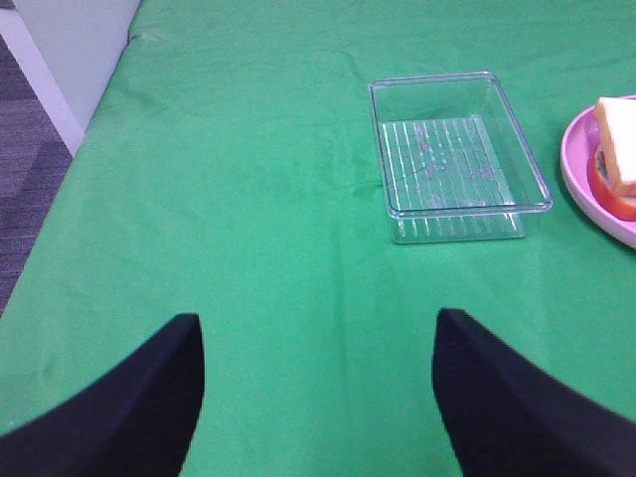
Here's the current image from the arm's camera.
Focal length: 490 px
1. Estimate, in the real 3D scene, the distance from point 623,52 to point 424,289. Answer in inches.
17.5 inches
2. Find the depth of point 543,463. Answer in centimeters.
6.9 centimeters
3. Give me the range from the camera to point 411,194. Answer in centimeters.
47.7 centimeters
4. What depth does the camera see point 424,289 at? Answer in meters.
0.409 meters
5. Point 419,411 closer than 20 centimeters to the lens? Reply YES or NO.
NO
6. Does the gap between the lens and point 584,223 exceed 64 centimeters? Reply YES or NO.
NO
